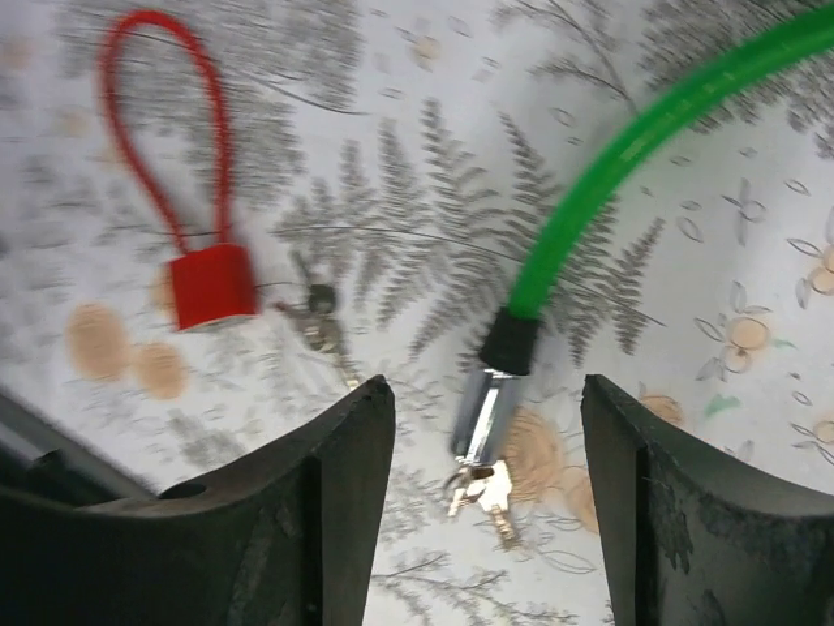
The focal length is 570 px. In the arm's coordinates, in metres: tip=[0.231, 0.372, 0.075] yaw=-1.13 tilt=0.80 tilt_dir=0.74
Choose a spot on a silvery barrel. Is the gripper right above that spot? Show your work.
Silvery barrel: pixel (486, 411)
Spot straight below the gripper: (532, 354)
Offset right in the image: about -0.016 m
Offset up in the image: about -0.021 m
Image right, in the arm's axes = (cos(yaw), sin(yaw)) = (cos(-1.13), sin(-1.13)) = (0.427, -0.904)
Image up, in the arm's axes = (-sin(yaw), cos(yaw)) = (0.904, 0.427)
Move = offset right * image right + offset up * image up = -0.016 * (0.427, -0.904) + (-0.021) * (0.904, 0.427) = (-0.026, 0.005) m
New position = tip + move = (0.231, 0.372) + (-0.026, 0.005) = (0.205, 0.377) m
Length of the move = sqrt((-0.026)^2 + 0.005^2) = 0.026 m
Lined up (within 0.02 m)? 0.026 >= 0.02, so no
